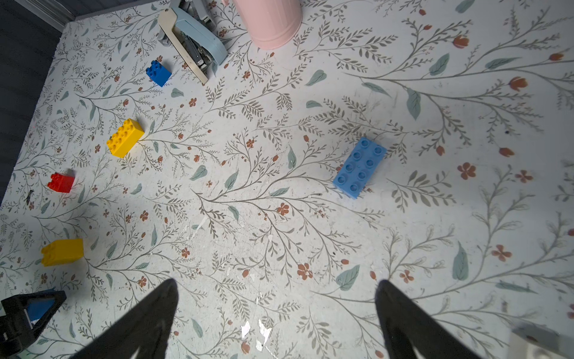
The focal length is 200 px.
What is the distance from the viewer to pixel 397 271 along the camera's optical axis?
0.220 metres

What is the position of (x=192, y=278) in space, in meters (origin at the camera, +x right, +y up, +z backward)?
(-0.123, -0.138, -0.291)

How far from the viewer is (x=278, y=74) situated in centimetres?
31.6

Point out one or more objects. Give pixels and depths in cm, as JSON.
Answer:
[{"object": "red brick", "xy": [60, 182], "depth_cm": 39.3}, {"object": "long yellow brick", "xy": [125, 138], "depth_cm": 36.4}, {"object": "light blue brick", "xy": [360, 167], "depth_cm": 23.5}]

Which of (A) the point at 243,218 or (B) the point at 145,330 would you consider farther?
(A) the point at 243,218

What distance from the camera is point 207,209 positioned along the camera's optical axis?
0.306m

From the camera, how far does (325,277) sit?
240 mm

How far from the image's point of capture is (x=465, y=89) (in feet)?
0.773

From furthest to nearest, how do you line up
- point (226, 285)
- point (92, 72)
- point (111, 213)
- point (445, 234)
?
point (92, 72)
point (111, 213)
point (226, 285)
point (445, 234)

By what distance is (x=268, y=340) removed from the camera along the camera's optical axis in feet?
0.802

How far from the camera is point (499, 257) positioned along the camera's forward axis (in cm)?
19.8

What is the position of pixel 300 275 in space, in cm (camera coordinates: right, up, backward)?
(2.7, -11.5, -24.9)

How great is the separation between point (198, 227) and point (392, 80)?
333mm

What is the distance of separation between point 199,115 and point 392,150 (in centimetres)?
30.2

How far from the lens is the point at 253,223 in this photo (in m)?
0.280

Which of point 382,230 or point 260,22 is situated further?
point 260,22

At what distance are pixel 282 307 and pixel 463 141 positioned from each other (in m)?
0.278

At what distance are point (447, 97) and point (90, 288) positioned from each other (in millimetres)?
595
